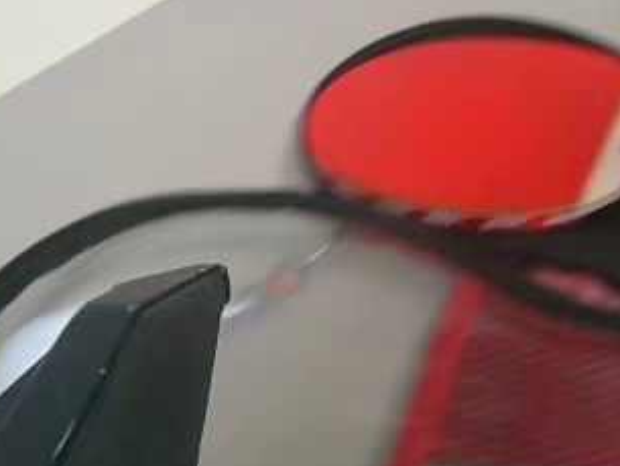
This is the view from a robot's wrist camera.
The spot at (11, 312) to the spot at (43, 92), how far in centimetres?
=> 20.5
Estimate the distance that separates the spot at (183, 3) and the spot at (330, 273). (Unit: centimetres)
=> 29.7
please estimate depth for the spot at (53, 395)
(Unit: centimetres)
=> 7.0
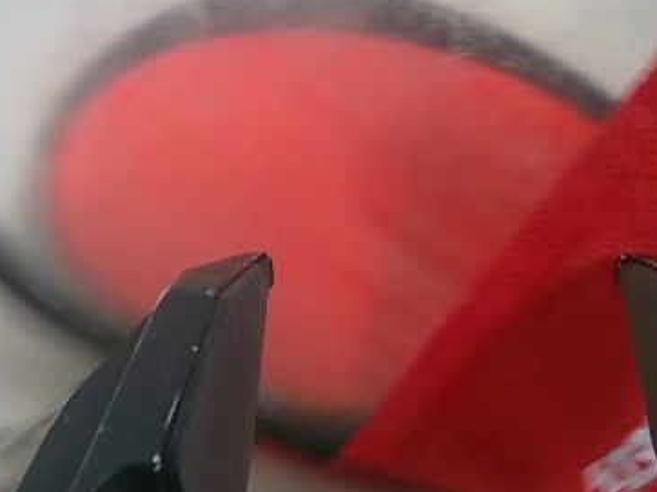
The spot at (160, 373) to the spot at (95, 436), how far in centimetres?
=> 0.8
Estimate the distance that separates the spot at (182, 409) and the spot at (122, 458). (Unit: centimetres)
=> 0.7
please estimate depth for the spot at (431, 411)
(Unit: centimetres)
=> 10.8
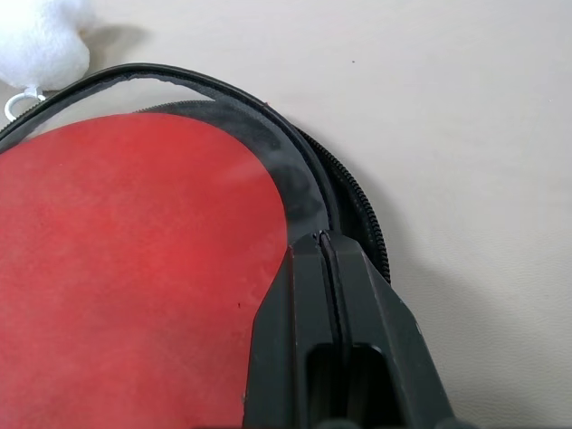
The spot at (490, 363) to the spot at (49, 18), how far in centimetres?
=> 25.5
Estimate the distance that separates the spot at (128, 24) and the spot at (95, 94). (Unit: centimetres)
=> 11.7
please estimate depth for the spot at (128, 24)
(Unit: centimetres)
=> 24.0
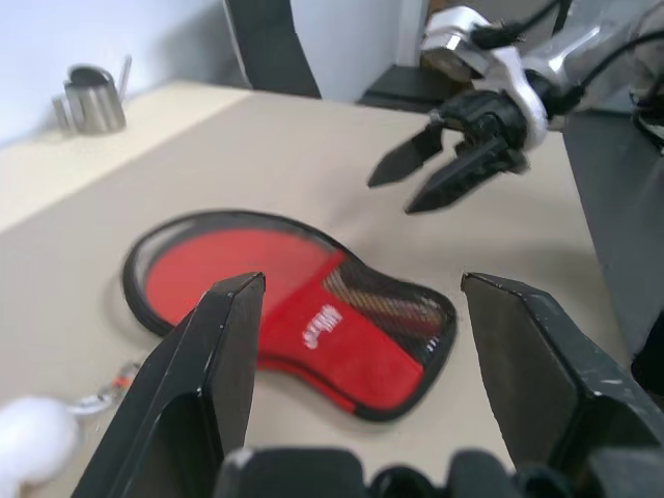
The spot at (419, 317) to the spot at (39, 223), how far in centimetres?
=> 42.0
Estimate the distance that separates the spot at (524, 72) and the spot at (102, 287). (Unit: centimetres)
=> 39.1
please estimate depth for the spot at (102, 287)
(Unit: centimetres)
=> 35.5
